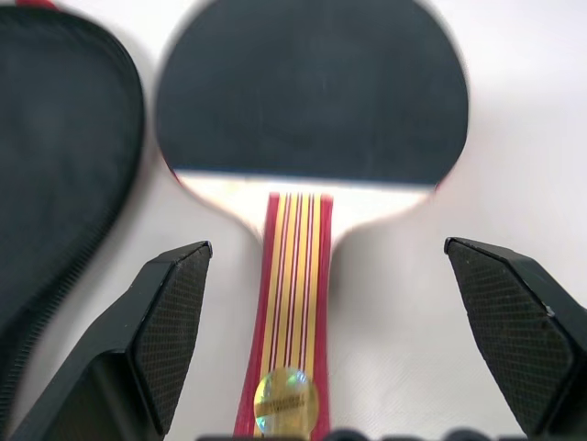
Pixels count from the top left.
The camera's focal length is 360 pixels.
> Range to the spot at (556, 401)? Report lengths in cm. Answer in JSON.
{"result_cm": 6.3}
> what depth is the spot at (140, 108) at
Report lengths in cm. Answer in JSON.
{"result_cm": 19.7}
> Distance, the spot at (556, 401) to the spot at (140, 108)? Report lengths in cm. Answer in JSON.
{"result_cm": 20.7}
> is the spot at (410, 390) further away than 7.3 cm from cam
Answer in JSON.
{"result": true}
